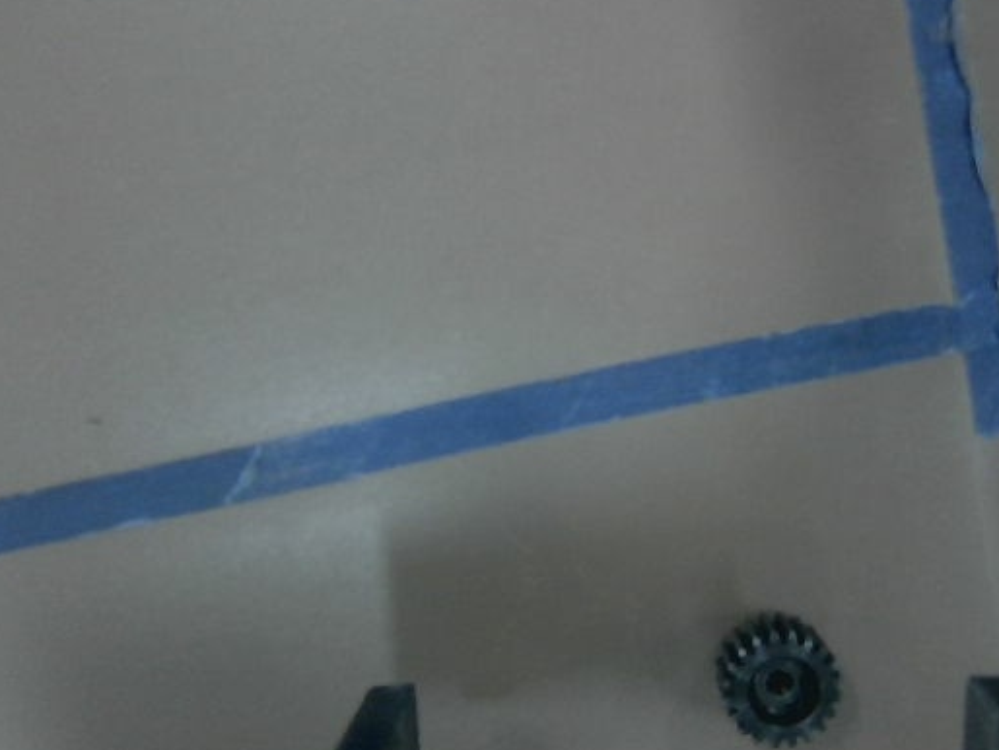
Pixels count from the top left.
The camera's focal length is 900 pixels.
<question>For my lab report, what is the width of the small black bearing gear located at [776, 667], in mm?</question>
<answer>22</answer>
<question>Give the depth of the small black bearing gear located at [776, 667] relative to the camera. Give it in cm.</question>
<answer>16.7</answer>
